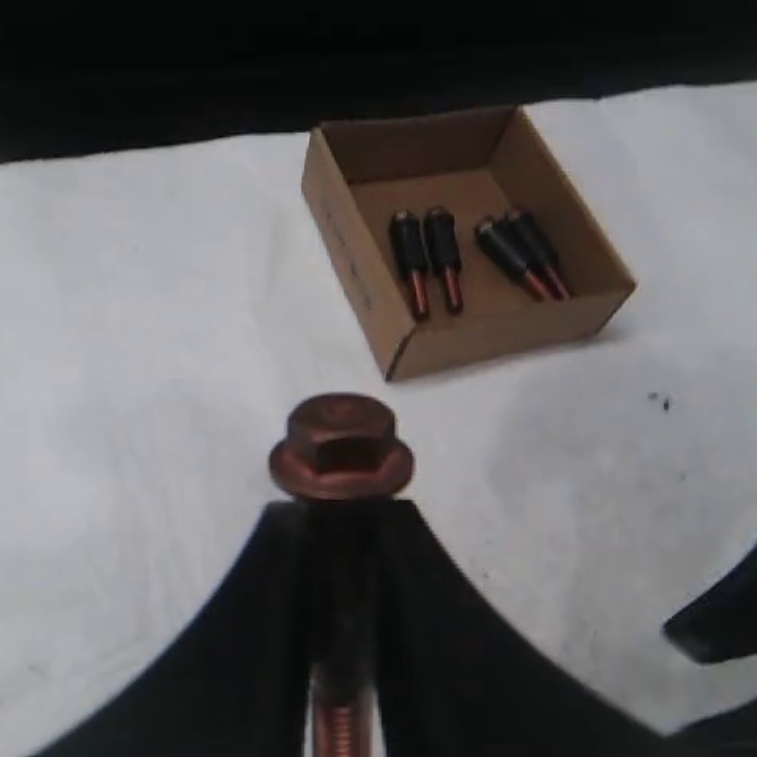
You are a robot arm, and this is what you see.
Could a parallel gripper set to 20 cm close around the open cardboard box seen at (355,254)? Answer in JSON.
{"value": true}

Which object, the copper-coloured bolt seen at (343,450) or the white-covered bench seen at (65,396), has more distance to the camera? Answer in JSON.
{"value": "white-covered bench"}

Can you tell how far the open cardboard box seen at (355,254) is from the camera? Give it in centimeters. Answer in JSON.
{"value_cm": 43}

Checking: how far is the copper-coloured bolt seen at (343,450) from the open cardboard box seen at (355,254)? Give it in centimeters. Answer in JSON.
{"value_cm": 33}

